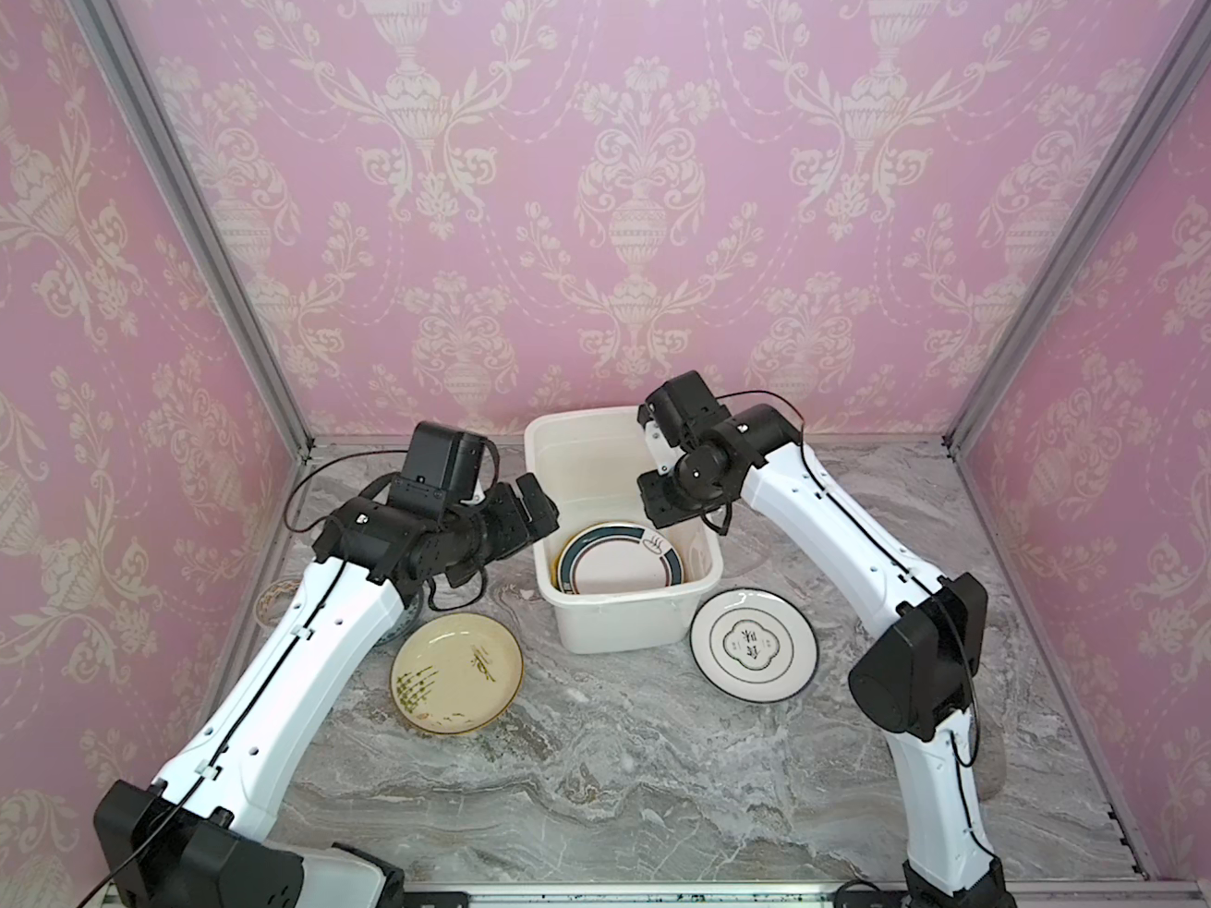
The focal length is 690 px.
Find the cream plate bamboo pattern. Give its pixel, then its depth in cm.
(453, 672), 94.6 cm
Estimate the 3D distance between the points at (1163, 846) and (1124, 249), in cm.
75.0
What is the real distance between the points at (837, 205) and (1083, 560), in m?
0.607
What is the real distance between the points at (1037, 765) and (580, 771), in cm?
58.1
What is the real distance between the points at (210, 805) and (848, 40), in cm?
95.4
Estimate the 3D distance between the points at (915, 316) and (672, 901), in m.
0.904
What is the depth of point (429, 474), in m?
0.563
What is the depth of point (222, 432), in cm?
103.3
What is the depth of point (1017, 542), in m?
1.122
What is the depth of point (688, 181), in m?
0.914
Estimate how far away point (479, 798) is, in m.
0.851
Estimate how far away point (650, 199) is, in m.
0.929
